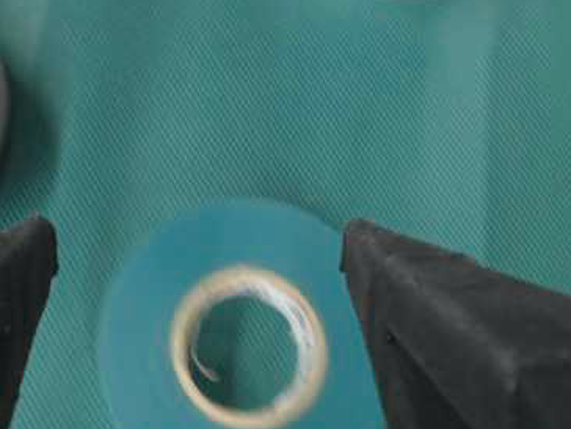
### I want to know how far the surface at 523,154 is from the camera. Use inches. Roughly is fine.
Around 11 inches.

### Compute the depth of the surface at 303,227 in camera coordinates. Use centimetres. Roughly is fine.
Around 26 centimetres.

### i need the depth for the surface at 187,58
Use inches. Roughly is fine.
Around 11 inches.

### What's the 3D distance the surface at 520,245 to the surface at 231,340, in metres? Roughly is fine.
Around 0.08 metres.

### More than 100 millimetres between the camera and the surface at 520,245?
Yes.

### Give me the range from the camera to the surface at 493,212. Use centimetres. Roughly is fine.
Around 28 centimetres.

